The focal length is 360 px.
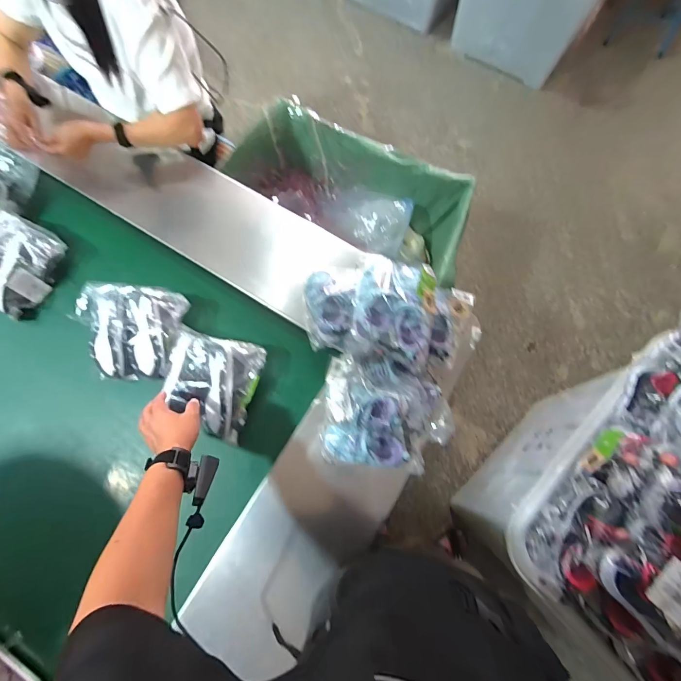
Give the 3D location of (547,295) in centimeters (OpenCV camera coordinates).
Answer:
(96.8, -21.3, 167.2)

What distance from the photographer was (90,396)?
0.784m

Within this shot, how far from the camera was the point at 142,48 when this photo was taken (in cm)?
76.8

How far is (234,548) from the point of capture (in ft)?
2.287

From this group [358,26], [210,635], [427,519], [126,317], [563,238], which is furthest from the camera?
[358,26]

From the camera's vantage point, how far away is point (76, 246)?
0.909 meters

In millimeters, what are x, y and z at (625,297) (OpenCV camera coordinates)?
(1393, -212, 1743)

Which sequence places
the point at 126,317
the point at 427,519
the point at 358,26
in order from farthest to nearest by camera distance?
the point at 358,26
the point at 427,519
the point at 126,317

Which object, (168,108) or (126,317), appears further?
(168,108)

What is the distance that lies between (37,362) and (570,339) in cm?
196.9

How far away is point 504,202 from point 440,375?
1.408 meters

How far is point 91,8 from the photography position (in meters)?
0.746

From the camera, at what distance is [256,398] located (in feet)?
2.570

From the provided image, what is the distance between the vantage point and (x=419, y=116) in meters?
1.991

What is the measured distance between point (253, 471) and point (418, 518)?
3.013 ft

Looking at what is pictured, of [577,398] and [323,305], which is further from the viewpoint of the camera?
[577,398]

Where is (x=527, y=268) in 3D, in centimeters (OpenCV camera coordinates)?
(90.7, -34.9, 172.9)

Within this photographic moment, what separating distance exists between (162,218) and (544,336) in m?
1.615

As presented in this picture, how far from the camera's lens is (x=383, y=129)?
1.880m

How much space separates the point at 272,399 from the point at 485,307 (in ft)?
4.156

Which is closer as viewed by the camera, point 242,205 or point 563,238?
point 242,205

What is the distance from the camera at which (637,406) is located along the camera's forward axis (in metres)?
0.825

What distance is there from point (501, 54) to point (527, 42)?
144mm
